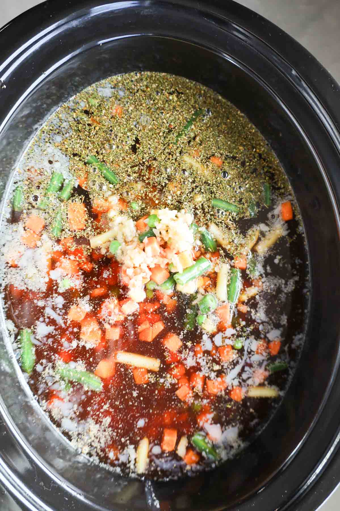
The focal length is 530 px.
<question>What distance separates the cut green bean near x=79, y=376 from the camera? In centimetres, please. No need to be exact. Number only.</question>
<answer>35</answer>
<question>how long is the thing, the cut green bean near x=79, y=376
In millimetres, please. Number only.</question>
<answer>32</answer>
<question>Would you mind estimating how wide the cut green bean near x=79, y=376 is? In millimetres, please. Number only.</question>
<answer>8</answer>
